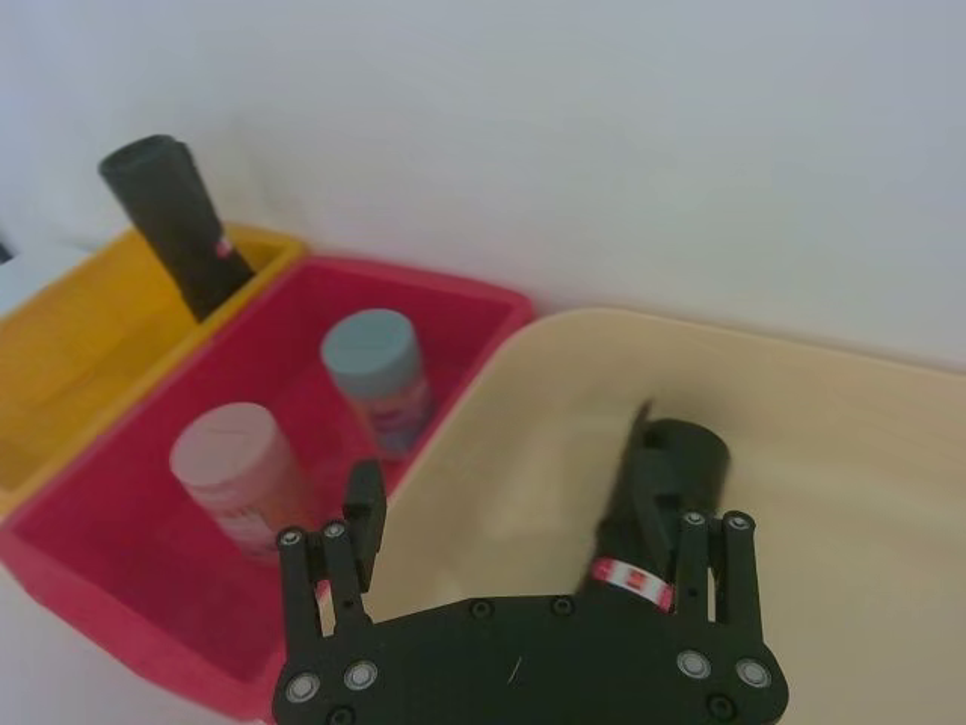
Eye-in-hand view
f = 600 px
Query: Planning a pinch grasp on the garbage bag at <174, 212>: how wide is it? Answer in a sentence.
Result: From the image, the width of the garbage bag at <174, 212> is estimated at 45 mm.
